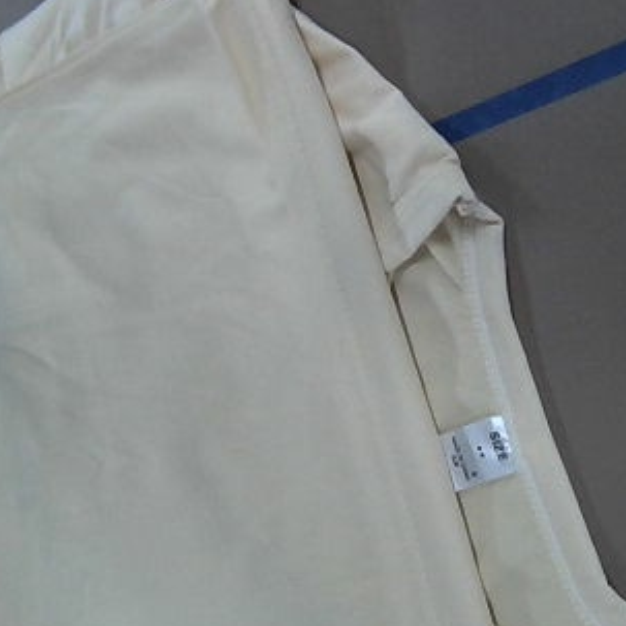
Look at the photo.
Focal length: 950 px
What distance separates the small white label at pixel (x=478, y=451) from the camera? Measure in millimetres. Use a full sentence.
From the viewpoint of this photo, the small white label at pixel (x=478, y=451) is 332 mm away.
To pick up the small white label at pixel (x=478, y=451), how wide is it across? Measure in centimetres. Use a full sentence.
The small white label at pixel (x=478, y=451) is roughly 2.3 cm across.
